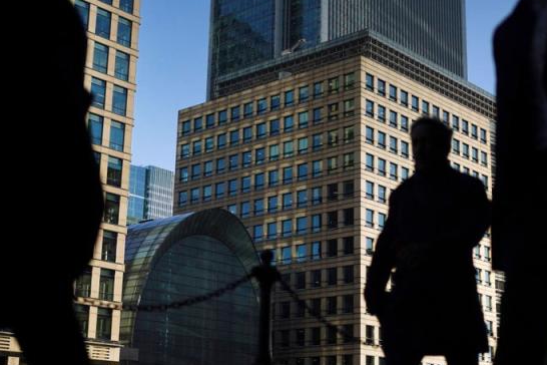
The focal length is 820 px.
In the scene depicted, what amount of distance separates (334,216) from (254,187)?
33.9 ft

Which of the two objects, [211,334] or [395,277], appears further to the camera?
[211,334]

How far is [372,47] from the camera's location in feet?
249

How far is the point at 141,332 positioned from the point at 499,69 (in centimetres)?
5323

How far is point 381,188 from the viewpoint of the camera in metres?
69.2

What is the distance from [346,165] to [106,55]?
27606 mm

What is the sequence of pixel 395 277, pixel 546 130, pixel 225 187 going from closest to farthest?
pixel 546 130 < pixel 395 277 < pixel 225 187

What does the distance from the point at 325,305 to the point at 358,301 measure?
308cm

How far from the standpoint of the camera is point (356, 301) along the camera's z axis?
6571 centimetres

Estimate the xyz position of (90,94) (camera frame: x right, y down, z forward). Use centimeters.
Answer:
(-59, -28, 270)

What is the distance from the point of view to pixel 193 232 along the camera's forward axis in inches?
2358

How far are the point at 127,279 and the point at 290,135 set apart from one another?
79.3ft

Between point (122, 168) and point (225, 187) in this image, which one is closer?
point (122, 168)

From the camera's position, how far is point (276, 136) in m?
75.4

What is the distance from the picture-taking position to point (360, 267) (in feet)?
217

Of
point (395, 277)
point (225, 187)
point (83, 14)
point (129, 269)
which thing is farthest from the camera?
point (225, 187)

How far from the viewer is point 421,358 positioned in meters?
4.45

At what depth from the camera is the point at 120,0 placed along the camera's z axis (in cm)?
4816

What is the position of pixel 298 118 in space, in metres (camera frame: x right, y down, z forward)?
(2.21, -5.70, 73.92)

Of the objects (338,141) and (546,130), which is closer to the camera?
(546,130)

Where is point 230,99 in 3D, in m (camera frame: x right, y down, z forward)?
(-4.10, -7.99, 79.96)

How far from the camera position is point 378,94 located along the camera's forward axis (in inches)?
2775

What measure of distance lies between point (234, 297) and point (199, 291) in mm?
3907
